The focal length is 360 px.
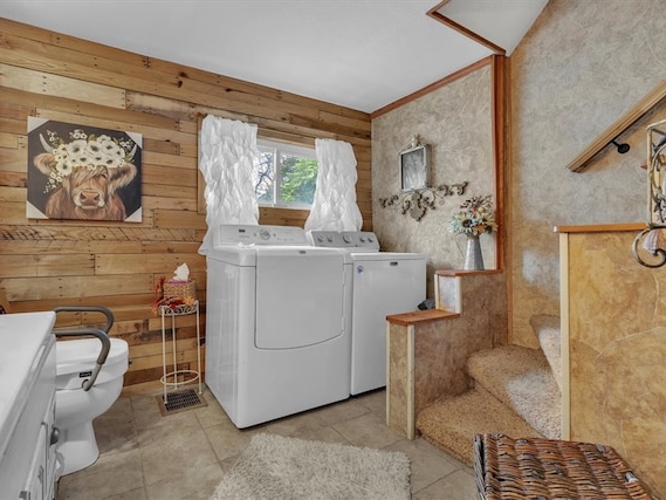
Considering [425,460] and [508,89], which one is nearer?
[425,460]

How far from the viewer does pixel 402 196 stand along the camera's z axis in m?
3.25

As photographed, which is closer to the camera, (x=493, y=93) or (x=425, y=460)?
(x=425, y=460)

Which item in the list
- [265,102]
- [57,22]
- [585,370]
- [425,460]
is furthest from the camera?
[265,102]

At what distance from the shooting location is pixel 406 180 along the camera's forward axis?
10.3 feet

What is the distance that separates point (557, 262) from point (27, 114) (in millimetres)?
3360

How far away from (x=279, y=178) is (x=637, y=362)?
2.63 meters

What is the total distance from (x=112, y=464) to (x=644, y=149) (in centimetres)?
308

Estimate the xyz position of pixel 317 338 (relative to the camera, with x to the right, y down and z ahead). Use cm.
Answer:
(-10, 55, 223)

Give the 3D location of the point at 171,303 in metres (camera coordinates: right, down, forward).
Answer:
(-1.05, 0.35, 2.29)

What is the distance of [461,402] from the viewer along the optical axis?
2097 millimetres

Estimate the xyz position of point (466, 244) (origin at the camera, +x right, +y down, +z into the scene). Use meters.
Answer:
(0.98, -0.04, 2.66)

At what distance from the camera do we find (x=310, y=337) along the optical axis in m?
2.19

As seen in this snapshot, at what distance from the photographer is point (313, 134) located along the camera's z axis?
322 centimetres

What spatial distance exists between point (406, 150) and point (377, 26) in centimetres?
110

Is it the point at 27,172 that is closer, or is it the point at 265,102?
the point at 27,172

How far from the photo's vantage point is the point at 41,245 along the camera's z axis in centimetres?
217

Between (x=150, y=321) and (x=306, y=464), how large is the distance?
1496 millimetres

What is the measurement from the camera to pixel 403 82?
2961 millimetres

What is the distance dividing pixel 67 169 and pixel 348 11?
2.00 m

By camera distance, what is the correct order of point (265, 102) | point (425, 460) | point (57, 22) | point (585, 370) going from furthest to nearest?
point (265, 102) > point (57, 22) > point (425, 460) > point (585, 370)

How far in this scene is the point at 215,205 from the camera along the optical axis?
2672 millimetres

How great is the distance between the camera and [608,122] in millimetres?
2018
